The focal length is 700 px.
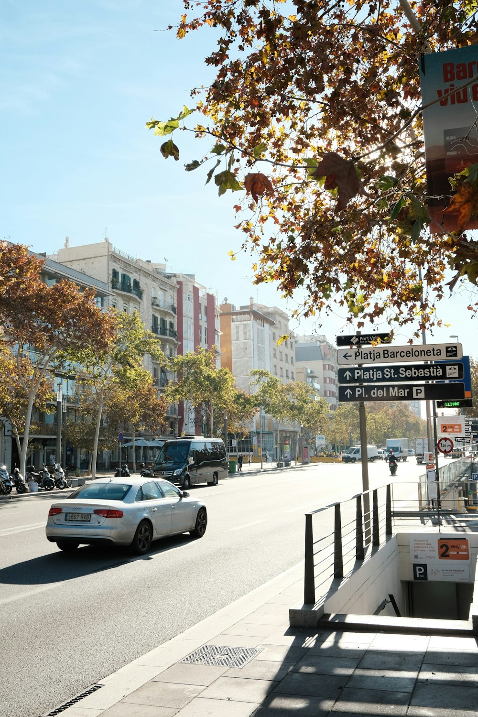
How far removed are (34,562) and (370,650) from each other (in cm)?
712

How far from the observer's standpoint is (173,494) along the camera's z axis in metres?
13.4

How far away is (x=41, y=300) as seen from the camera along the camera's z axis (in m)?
28.1

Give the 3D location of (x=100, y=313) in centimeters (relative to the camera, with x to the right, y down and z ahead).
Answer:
(-610, -197, 3091)

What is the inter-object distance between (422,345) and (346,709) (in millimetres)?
6150

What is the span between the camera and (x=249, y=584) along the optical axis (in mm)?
9414

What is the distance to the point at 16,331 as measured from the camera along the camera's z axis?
27.9 m

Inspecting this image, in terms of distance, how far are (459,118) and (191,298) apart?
71.6 meters

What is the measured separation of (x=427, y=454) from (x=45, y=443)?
26420 mm

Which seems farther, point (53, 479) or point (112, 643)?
point (53, 479)

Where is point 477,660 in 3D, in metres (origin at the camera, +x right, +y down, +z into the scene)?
(1.70, 2.15, 4.99)

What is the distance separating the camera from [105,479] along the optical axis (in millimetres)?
12984

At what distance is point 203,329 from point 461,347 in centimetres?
6923

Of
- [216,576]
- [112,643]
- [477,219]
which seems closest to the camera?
[477,219]

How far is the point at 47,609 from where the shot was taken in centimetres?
790

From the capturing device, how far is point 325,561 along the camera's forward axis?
8.12m

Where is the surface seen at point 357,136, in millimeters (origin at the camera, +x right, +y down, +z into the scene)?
(1527, -2866, 9055)

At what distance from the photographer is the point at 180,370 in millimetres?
56312

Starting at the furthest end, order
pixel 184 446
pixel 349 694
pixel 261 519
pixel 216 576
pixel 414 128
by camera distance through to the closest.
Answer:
1. pixel 184 446
2. pixel 261 519
3. pixel 216 576
4. pixel 414 128
5. pixel 349 694

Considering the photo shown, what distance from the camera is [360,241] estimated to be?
9562 mm

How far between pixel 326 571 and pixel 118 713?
381cm

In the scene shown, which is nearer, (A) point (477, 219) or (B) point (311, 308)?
(A) point (477, 219)

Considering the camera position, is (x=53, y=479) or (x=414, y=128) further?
(x=53, y=479)
